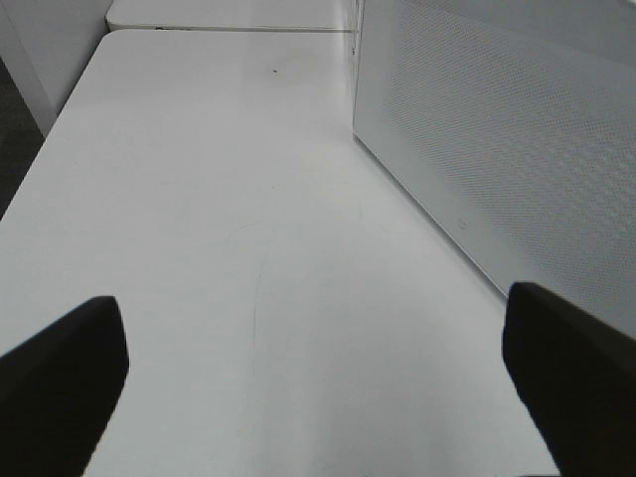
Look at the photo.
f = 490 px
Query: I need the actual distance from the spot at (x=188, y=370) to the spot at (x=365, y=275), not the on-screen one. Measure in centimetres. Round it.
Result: 17
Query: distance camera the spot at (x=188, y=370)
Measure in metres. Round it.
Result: 0.38
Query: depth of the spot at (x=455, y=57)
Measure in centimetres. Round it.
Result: 36
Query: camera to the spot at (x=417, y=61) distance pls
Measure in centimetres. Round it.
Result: 40
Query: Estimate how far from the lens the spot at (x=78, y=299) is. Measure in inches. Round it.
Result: 16
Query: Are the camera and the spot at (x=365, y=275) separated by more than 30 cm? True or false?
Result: True.
